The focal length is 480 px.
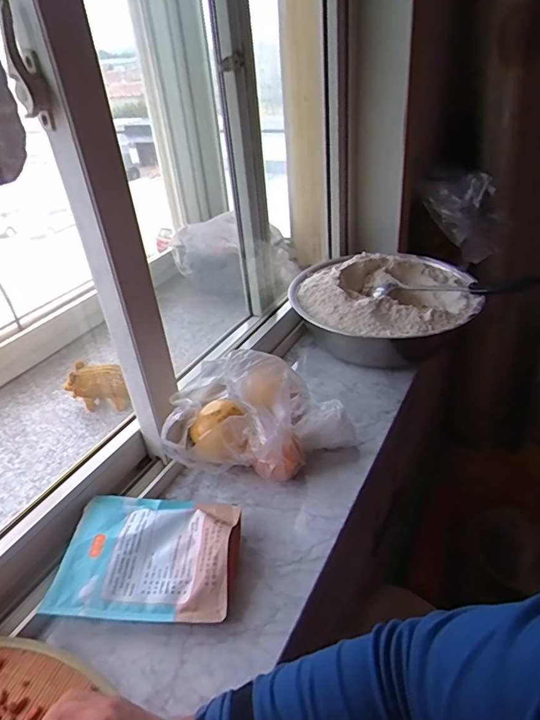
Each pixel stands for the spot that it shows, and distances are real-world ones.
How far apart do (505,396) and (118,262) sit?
1.551 m

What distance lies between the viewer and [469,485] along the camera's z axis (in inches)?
57.91

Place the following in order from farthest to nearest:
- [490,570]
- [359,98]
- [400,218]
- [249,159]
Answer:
[490,570]
[400,218]
[359,98]
[249,159]

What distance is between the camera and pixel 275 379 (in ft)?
2.115

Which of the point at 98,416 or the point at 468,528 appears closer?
the point at 98,416

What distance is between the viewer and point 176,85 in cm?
124.6

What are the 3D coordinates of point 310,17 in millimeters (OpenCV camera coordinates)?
(84, -708, 981)

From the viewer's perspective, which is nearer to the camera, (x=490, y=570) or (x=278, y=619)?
(x=278, y=619)

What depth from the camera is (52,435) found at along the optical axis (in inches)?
33.01

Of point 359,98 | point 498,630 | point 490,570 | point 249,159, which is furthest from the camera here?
point 490,570

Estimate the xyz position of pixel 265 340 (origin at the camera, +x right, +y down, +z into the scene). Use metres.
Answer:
(-0.010, -0.043, 1.031)

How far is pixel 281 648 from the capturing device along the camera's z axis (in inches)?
19.67

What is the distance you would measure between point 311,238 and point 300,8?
51.6 centimetres

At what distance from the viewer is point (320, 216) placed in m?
1.236

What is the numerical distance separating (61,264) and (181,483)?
557mm

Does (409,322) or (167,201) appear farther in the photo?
(167,201)

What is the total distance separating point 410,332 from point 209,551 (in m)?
0.501

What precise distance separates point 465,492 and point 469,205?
86.1 cm

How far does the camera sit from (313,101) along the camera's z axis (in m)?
1.063

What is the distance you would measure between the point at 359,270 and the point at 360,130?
1.080 feet

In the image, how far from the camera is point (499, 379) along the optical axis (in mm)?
1674

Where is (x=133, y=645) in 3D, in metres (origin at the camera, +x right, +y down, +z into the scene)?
(-0.146, 0.306, 0.510)

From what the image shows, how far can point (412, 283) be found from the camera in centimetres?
102.0
